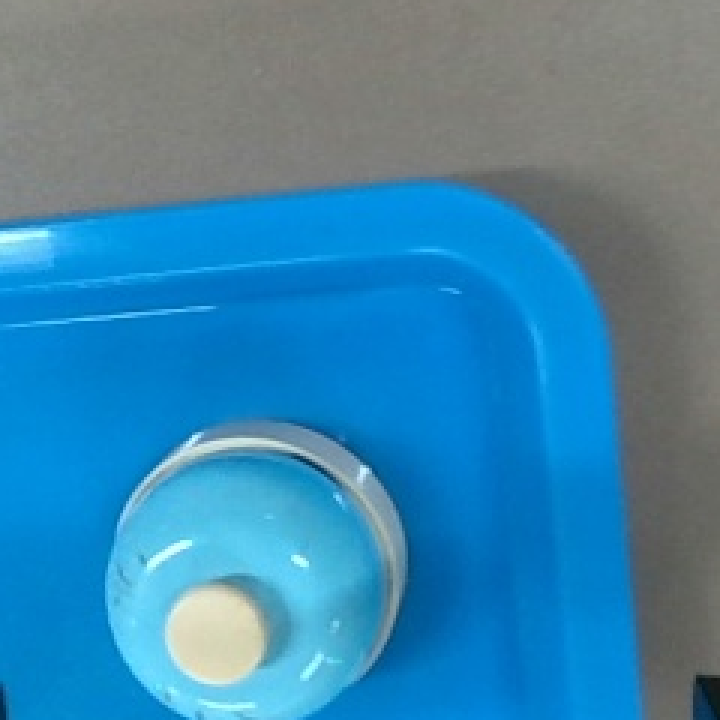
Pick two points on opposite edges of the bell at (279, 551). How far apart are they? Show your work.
Actual span ≈ 6.4 cm
Edge pixels: (144, 687), (367, 465)
Apparent span = sqrt((367 - 144)^2 + (687 - 465)^2) = 315 px
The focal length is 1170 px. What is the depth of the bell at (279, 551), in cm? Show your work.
Depth = focal length * actual span / apparent span = 1170 * 6.4 / 315 = 23.8 cm
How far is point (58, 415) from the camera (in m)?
0.268
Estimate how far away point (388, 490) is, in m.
0.262
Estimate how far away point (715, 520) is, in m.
0.257
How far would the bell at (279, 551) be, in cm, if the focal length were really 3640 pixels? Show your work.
Depth = focal length * actual span / apparent span = 3640 * 6.4 / 315 = 74.0 cm
